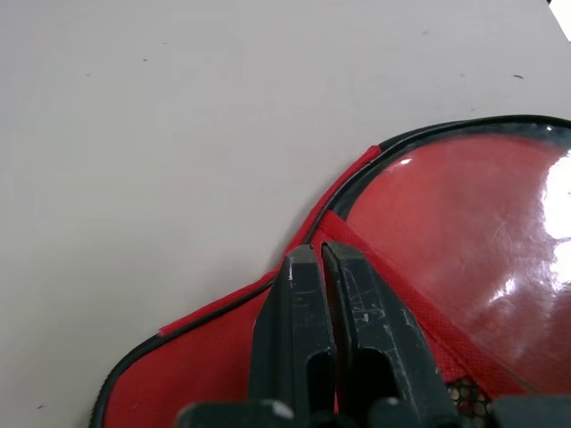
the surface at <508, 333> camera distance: 121 millimeters.
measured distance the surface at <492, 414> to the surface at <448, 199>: 111 millimeters.
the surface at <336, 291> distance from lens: 74 millimeters.
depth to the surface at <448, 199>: 147 millimeters.
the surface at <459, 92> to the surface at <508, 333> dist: 137 millimeters.
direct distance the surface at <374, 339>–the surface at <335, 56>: 194 millimeters.
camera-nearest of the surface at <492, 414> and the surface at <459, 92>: The surface at <492, 414>.
